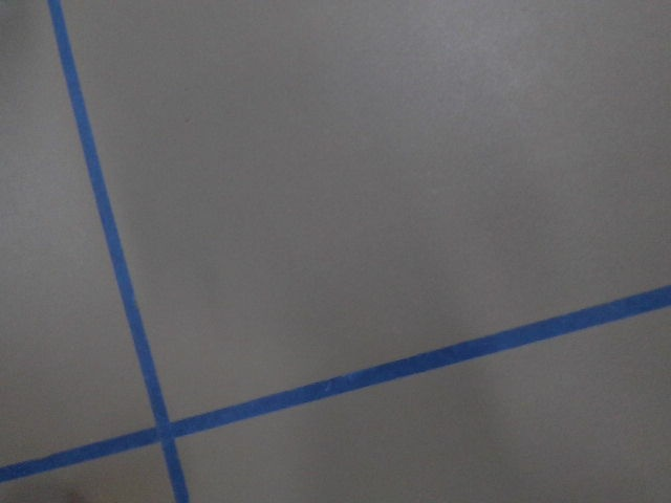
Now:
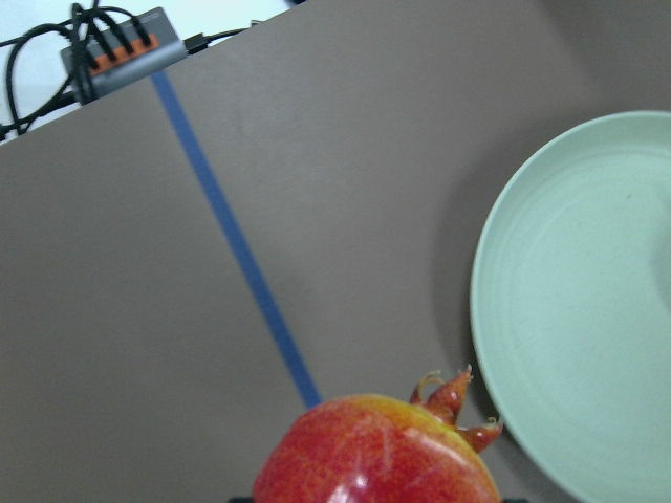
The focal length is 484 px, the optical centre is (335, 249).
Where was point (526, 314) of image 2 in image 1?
out of view
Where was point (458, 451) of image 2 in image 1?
out of view
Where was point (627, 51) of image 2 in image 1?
out of view
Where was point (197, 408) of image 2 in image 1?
out of view
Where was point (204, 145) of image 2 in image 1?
out of view
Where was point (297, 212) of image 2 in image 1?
out of view
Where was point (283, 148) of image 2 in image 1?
out of view
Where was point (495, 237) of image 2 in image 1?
out of view
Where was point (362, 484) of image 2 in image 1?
out of view
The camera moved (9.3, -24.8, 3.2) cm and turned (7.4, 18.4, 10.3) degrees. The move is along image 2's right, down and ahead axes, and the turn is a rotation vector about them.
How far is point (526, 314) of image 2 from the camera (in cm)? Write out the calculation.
Match in image 1: out of view, so can't triangulate
Depth ≈ 28.6 cm
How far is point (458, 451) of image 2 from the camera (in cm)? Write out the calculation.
Match in image 1: out of view, so can't triangulate
Depth ≈ 12.6 cm
